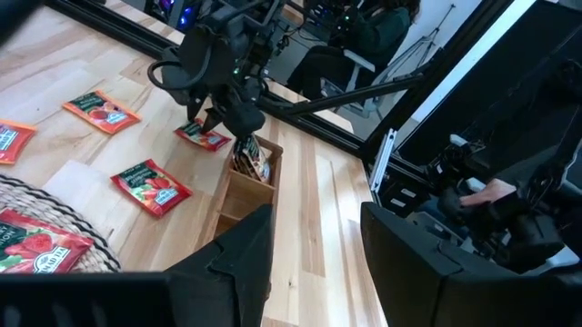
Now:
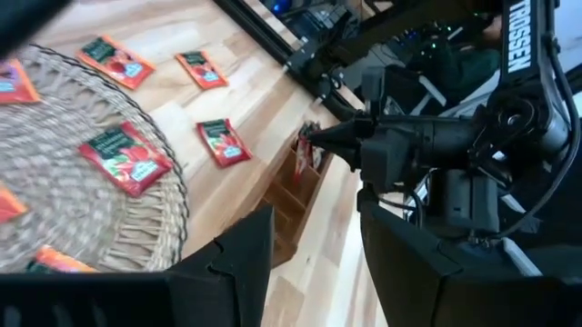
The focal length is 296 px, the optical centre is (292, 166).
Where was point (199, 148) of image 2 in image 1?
[124, 205]
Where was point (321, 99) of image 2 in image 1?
[252, 102]
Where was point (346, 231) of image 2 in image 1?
[320, 234]
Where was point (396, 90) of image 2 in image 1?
[327, 69]
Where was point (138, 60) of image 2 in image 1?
[9, 125]
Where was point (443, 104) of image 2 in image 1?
[373, 70]
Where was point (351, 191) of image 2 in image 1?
[313, 186]
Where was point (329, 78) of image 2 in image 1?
[257, 79]
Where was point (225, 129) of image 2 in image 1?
[151, 172]
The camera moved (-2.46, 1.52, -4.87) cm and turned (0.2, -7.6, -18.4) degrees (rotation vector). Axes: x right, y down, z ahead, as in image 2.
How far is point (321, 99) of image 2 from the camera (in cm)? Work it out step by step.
Same point in image 1: (252, 102)
Lens distortion: small
Without the rotation = (252, 102) rotated by (-0.2, 7.6, 18.4) degrees = (313, 100)
Shift in x = 313 - 321 = -8 px, too small to triangulate
Depth by eye ≈ 69.4 cm
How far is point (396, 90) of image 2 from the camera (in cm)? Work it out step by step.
Same point in image 1: (327, 69)
Lens distortion: small
Without the rotation = (327, 69) rotated by (-0.2, 7.6, 18.4) degrees = (397, 90)
Shift in x = 397 - 396 = 1 px, too small to triangulate
Depth by eye ≈ 184.6 cm
